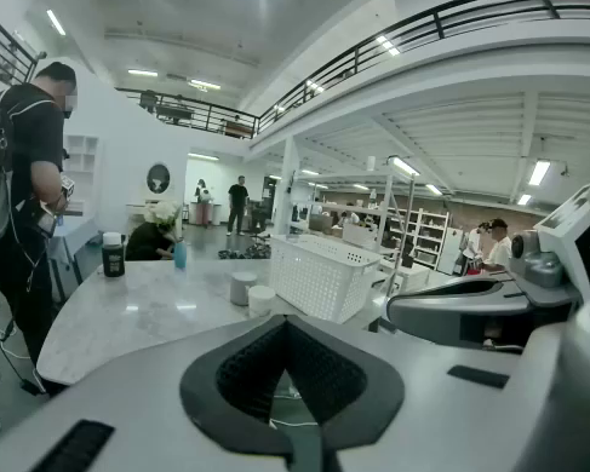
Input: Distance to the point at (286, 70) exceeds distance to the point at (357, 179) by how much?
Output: 0.80 m
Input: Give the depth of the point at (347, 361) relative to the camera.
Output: 0.06 m
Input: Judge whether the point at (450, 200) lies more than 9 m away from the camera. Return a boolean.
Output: False
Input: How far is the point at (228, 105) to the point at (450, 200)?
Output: 7.53 m
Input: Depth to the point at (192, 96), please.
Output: 3.82 m
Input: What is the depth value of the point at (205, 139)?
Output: 4.22 m
